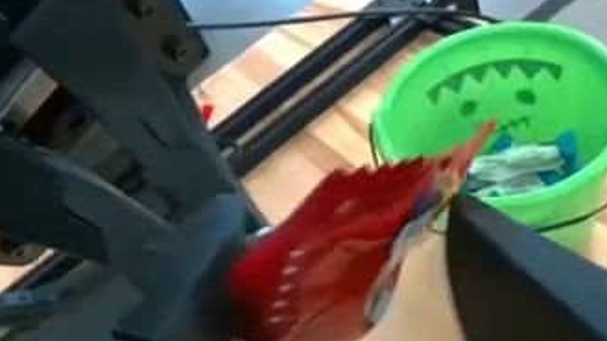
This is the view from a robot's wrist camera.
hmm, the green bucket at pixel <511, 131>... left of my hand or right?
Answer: Hmm, right.
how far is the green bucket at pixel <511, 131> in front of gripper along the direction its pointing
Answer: 0.364 m from the fingertips.
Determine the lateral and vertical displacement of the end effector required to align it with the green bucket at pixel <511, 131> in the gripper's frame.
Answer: It's 0.160 m to the right and 0.120 m down.
